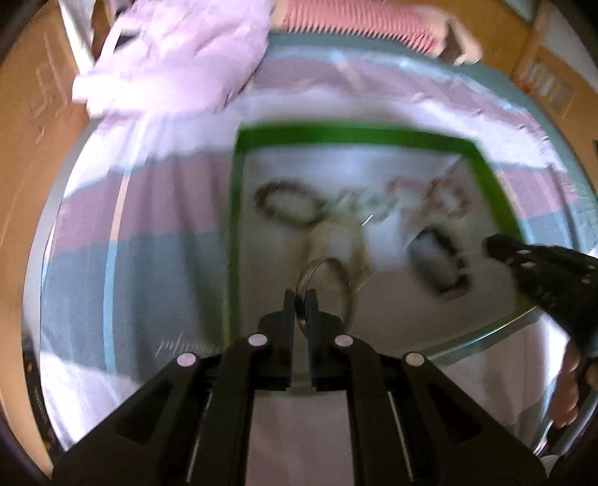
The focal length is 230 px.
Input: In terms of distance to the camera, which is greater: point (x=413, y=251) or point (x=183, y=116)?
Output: point (x=183, y=116)
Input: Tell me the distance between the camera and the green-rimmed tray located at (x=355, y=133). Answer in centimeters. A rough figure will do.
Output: 20 centimetres
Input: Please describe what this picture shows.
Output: A black two-fingered gripper holds a ring-shaped item above a shallow container with several bracelet-like items in it, resting on striped fabric, while a hand and another dark device are visible at the right.
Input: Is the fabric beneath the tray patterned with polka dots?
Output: No, the fabric beneath the tray is patterned with stripes.
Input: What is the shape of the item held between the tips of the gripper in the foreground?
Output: It is shaped like a ring.
